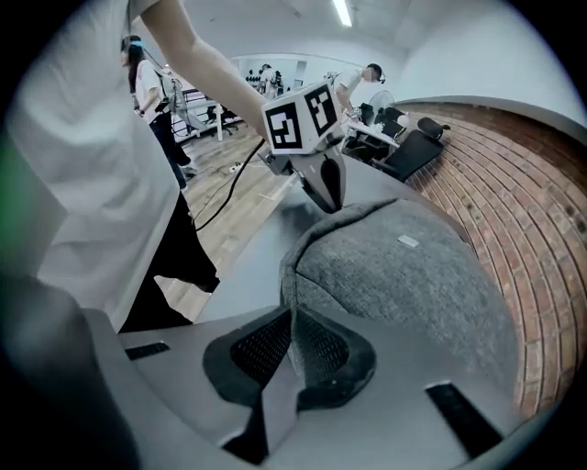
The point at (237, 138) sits 220 cm from the camera.
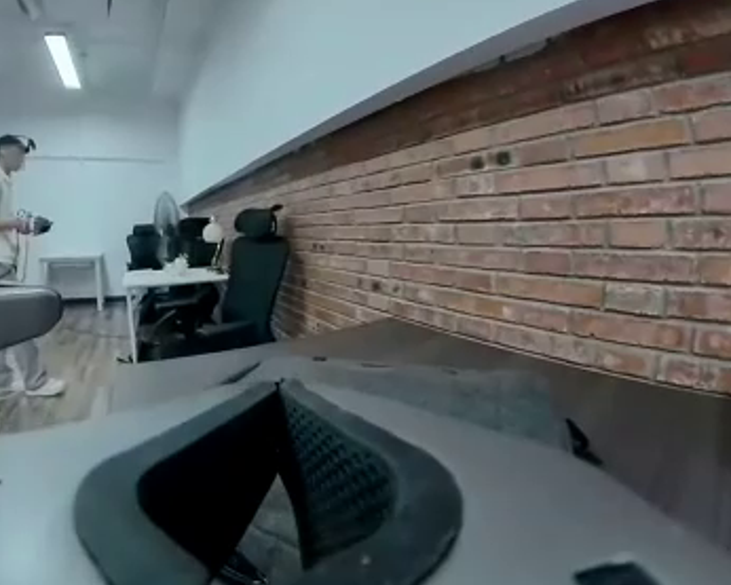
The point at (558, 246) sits 65 cm from the camera.
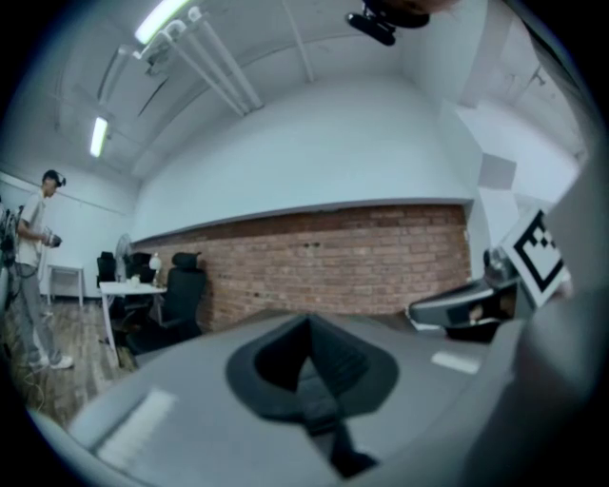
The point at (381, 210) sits 84 cm from the camera.
